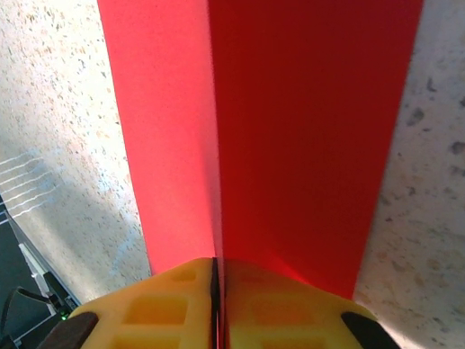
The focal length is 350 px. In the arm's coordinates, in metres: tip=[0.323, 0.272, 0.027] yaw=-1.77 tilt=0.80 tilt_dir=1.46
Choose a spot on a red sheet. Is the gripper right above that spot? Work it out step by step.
Red sheet: pixel (314, 4)
Where the gripper would land: (263, 238)
Gap right in the image ≈ 0.013 m
Gap up in the image ≈ 0.068 m
Image right, in the arm's axes = (cos(yaw), sin(yaw)) = (cos(-1.77), sin(-1.77)) = (-0.198, -0.980)
Image up, in the arm's axes = (-sin(yaw), cos(yaw)) = (0.980, -0.198)
Move = gap right * image right + gap up * image up = 0.013 * (-0.198, -0.980) + 0.068 * (0.980, -0.198) = (0.064, -0.026) m
Target = tip + move = (0.323, 0.272) + (0.064, -0.026) = (0.387, 0.246) m
Distance to move = sqrt(0.064^2 + (-0.026)^2) = 0.069 m
Lined up (within 0.02 m)? 0.069 >= 0.02, so no
